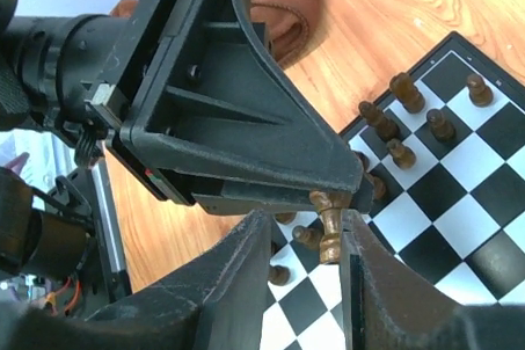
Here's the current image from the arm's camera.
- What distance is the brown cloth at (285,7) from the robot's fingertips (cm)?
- 34.1cm.
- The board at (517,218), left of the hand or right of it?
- Right.
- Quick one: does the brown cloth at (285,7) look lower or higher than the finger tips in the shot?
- Higher.
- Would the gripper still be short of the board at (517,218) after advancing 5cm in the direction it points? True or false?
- True.
